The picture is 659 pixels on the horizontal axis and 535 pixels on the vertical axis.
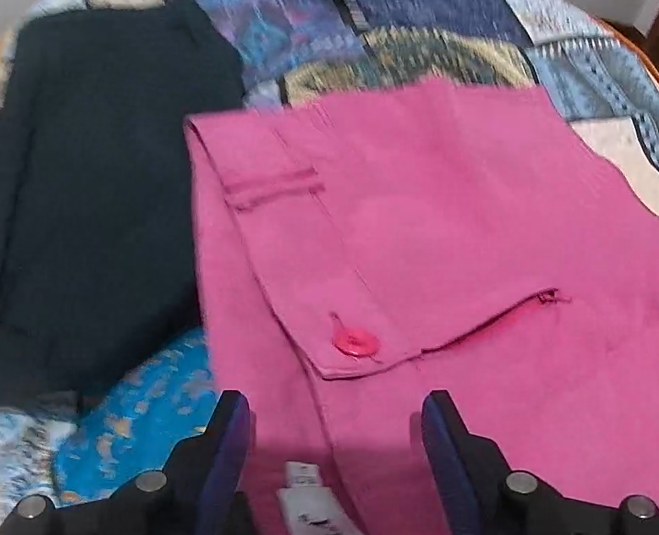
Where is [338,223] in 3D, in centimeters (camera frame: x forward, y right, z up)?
(20.1, 0.4, 2.1)

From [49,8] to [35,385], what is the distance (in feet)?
1.669

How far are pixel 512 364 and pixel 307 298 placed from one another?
0.296 feet

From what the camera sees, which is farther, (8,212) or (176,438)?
(8,212)

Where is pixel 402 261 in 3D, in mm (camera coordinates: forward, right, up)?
(196, 34, 3)

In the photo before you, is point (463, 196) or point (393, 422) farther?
point (463, 196)

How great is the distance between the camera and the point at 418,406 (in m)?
0.138

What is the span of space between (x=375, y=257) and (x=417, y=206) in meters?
0.048

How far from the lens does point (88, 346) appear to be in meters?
0.197

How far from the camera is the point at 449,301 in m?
0.180

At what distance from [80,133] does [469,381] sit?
0.935ft

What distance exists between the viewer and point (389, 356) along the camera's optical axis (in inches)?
5.96

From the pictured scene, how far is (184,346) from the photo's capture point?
0.667 ft

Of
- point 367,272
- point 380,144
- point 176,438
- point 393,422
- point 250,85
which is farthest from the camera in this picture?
point 250,85

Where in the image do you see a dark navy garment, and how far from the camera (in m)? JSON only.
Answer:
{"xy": [86, 197], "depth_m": 0.229}

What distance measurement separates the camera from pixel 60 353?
19.8 centimetres

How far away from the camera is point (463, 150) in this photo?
0.829 feet

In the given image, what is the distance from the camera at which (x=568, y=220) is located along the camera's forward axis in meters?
0.242
